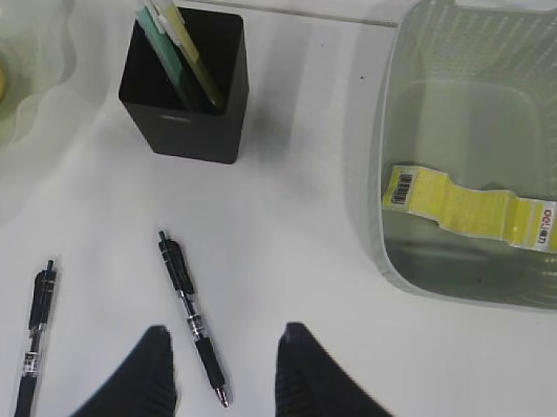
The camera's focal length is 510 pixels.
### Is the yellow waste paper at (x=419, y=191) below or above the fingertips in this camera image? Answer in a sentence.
The yellow waste paper at (x=419, y=191) appears above the fingertips in the camera image.

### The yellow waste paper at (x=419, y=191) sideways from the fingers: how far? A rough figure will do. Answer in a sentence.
The lateral move that lines the hand up with the yellow waste paper at (x=419, y=191) is 6 inches right.

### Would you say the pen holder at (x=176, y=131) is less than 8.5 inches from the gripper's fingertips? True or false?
false

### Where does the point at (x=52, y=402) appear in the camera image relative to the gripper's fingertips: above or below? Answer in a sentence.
The point at (x=52, y=402) appears below the gripper's fingertips in the camera image.

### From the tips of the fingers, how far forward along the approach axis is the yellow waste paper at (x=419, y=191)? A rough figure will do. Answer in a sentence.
The approach depth from the fingertips to the yellow waste paper at (x=419, y=191) is about 11 inches.

